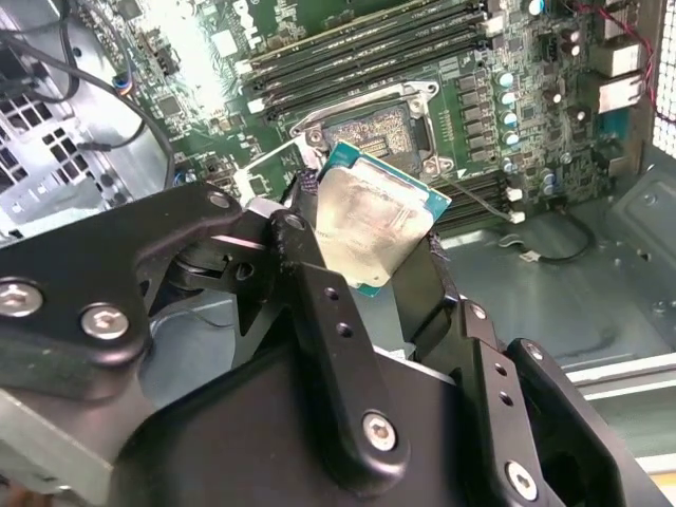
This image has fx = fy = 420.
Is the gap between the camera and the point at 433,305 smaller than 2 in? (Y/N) N
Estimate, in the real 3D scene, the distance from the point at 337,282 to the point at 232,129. That's roughly 9.0 in.
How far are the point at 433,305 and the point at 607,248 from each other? 8.2 in
